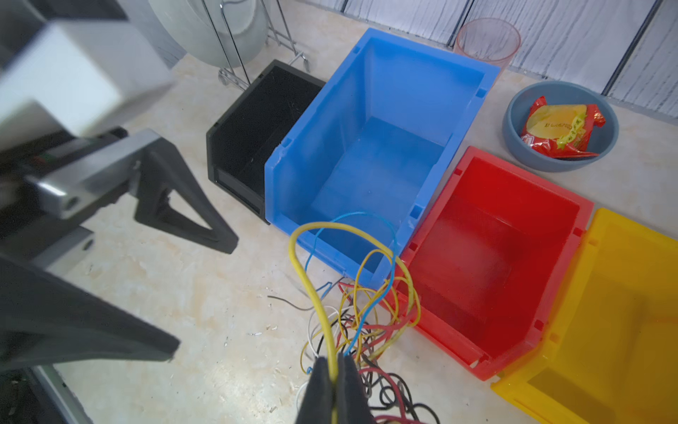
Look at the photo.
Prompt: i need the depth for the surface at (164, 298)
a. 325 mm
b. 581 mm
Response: a. 325 mm

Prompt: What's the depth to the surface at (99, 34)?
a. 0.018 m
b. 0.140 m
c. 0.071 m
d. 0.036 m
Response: c. 0.071 m

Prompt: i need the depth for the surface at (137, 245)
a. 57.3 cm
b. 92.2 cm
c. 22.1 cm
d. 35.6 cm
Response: d. 35.6 cm

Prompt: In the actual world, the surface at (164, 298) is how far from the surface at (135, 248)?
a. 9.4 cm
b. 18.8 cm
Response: a. 9.4 cm

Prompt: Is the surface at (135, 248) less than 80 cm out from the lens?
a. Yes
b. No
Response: a. Yes

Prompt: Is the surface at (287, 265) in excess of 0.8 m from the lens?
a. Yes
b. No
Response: b. No

